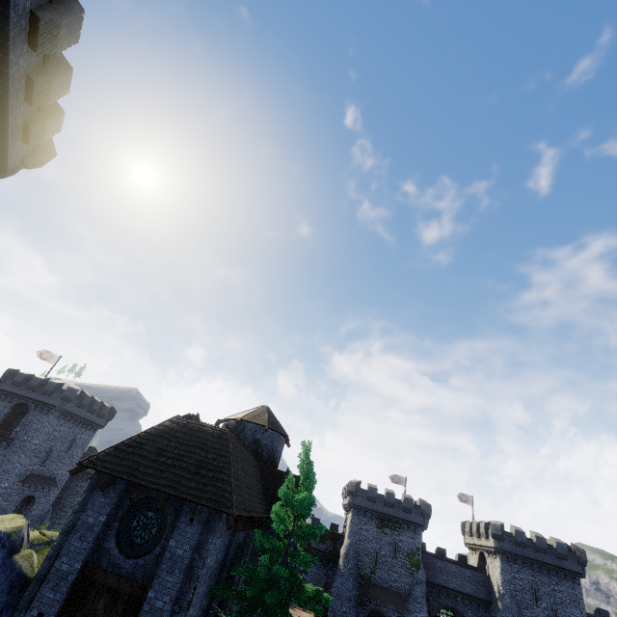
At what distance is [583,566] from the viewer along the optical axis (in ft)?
131

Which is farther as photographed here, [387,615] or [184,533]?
[387,615]

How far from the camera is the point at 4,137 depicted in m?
12.6

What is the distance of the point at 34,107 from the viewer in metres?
12.9

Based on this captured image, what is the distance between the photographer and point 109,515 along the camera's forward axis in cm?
1248

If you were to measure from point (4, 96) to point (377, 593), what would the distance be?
54.7 m

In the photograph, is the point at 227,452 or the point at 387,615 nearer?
the point at 227,452

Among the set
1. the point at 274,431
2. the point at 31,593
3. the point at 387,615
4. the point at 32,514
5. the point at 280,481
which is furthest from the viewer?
the point at 32,514

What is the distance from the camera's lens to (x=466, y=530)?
49062mm

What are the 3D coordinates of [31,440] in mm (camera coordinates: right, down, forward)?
(-35236, 16729, 39219)

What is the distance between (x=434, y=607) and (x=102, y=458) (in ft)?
163

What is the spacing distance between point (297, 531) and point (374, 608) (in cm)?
3595

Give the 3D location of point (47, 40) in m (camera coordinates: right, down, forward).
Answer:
(-8.72, -8.95, 10.32)

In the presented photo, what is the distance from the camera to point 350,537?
139ft

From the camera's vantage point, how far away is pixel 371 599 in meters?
38.7

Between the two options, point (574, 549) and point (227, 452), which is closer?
point (227, 452)

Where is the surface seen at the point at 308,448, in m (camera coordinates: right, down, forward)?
(-0.03, 7.47, 16.44)

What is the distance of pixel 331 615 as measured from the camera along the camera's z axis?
37.6 metres

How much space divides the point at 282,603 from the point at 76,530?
887 cm

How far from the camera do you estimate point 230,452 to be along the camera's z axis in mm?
14594

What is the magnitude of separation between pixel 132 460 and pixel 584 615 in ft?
187

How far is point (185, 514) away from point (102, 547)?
3285mm

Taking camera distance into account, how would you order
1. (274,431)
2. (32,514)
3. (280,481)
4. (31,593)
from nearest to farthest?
(31,593) → (280,481) → (274,431) → (32,514)
